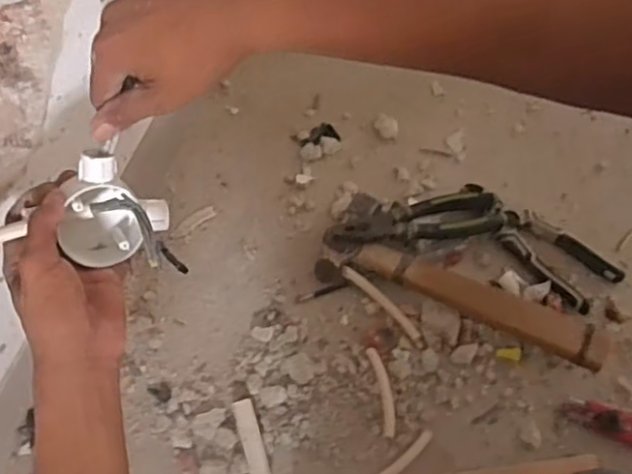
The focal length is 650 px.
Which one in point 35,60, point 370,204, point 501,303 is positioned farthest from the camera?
point 370,204

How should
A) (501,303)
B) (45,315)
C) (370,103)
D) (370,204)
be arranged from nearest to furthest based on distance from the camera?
1. (45,315)
2. (501,303)
3. (370,204)
4. (370,103)

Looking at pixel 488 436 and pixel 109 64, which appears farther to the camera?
pixel 488 436

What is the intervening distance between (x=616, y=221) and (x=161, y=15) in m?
0.588

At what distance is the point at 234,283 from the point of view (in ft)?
2.329

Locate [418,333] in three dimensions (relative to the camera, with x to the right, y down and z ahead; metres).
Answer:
(0.106, 0.102, 0.685)

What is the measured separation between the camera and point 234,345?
0.683 m

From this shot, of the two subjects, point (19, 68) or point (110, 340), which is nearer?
point (110, 340)

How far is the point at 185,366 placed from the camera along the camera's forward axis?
670 mm

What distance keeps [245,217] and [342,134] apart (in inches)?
6.32

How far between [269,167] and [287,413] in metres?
0.289

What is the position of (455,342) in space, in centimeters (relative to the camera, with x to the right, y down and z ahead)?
(14.4, 11.1, 68.6)

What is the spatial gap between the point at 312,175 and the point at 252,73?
6.53 inches

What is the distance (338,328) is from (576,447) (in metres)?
0.264

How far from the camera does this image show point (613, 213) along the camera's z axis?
0.765m

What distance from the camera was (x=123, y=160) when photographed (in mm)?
639

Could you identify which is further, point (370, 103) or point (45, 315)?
point (370, 103)

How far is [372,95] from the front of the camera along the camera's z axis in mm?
824

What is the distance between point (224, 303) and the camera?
70.0 centimetres

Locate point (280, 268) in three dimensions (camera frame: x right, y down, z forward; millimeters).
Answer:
(-42, 36, 723)

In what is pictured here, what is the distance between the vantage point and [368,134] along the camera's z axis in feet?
2.631

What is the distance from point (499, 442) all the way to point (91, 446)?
42.9 centimetres

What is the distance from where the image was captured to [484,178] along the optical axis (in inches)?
30.78
